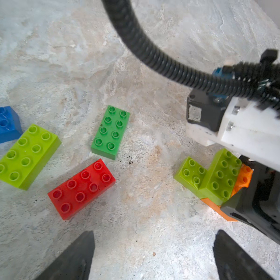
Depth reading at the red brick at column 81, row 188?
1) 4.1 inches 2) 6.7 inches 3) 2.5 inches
2
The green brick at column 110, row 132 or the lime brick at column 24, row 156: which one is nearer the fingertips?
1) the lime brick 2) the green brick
2
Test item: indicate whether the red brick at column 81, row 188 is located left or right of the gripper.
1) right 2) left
2
